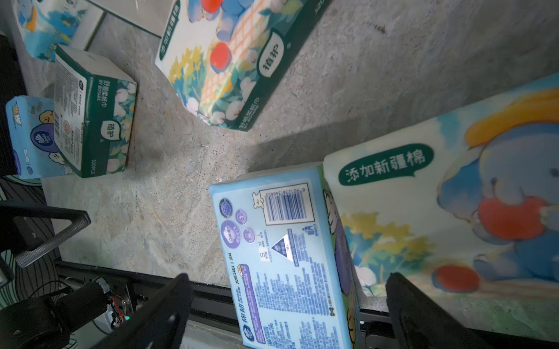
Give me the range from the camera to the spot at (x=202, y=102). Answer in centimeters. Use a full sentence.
Along the camera's viewing axis, the spot at (x=202, y=102) is 15.7 centimeters out.
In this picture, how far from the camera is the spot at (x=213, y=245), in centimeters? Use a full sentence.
From where the picture was taken, the spot at (x=213, y=245) is about 25.6 centimeters away.
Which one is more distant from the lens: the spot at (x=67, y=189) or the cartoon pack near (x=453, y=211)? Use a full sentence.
Looking at the spot at (x=67, y=189) and the cartoon pack near (x=453, y=211), the one further back is the spot at (x=67, y=189).
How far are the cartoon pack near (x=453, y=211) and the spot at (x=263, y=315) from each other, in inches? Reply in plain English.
Straight-line distance, the cartoon pack near (x=453, y=211) to the spot at (x=263, y=315): 5.8 inches.
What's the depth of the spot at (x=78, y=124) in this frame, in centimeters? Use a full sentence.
The distance from the camera to the spot at (x=78, y=124) is 24.7 centimeters.
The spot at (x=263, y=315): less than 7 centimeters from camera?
no
